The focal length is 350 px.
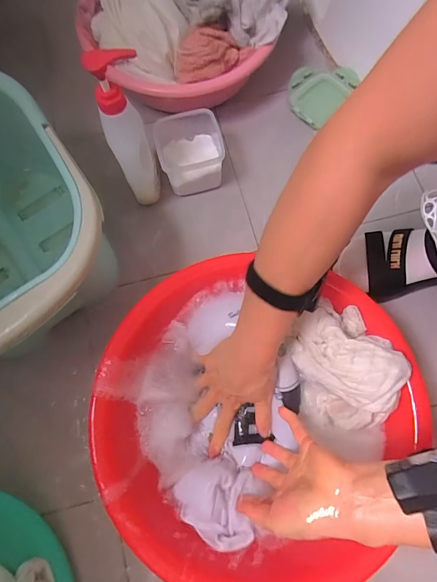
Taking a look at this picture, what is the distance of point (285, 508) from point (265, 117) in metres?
0.59

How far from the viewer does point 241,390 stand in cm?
44.0

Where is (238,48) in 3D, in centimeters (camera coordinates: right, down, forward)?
(3.1, -38.1, 55.4)

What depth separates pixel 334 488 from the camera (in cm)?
30.5

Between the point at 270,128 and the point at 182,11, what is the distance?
0.22m

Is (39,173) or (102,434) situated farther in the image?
(39,173)

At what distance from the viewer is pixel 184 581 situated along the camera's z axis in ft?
1.19

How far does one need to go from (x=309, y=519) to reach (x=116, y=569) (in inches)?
12.64

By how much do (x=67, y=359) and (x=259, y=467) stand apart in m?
0.33

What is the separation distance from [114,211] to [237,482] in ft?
1.51

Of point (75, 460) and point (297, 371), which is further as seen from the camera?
point (75, 460)

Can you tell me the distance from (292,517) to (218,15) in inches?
25.13

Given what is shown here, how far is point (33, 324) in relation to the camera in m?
0.36

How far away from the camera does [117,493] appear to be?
387 mm

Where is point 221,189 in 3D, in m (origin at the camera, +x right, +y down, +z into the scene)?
(0.006, -0.175, 0.613)

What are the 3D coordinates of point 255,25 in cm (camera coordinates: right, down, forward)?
(5.7, -41.1, 54.9)

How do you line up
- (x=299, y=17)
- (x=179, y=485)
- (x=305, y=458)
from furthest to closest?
(x=299, y=17), (x=179, y=485), (x=305, y=458)

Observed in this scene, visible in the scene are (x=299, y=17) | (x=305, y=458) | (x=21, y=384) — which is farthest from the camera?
(x=299, y=17)

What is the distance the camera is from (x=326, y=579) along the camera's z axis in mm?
368

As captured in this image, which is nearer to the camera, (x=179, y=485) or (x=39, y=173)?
(x=179, y=485)

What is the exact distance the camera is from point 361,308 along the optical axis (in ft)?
1.43

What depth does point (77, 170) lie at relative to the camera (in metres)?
0.40

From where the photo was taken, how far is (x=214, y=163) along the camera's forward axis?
0.54m
